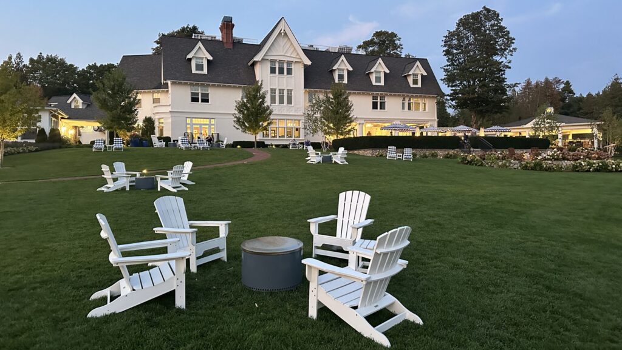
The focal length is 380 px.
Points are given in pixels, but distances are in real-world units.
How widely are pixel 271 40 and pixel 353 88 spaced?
959 cm

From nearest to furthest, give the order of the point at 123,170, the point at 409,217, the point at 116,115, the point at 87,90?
1. the point at 409,217
2. the point at 123,170
3. the point at 116,115
4. the point at 87,90

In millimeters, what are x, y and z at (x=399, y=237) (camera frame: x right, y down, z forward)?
(837, 592, 3576)

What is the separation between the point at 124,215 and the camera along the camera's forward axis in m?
8.34

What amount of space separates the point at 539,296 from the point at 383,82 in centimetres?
3822

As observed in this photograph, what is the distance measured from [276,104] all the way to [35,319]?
33.9 meters

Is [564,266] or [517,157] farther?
[517,157]

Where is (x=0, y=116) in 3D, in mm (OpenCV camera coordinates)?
(-16051, -3044, 19516)

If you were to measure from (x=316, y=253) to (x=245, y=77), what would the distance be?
32813mm

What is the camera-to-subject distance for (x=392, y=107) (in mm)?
40438

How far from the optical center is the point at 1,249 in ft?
19.1

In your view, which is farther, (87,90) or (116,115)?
(87,90)

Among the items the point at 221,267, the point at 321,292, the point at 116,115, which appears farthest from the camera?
the point at 116,115

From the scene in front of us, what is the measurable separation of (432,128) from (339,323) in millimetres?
35347

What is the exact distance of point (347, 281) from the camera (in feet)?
13.1

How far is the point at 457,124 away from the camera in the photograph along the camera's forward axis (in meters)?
65.5

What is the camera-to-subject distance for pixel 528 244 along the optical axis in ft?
20.6

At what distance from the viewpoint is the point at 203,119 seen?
3472 centimetres

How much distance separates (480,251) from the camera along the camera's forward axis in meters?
5.88

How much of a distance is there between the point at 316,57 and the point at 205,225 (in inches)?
1488

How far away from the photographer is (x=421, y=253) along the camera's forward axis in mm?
5785

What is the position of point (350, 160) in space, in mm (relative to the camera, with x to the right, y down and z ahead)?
(2270, -845, 21891)

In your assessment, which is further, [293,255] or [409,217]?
[409,217]
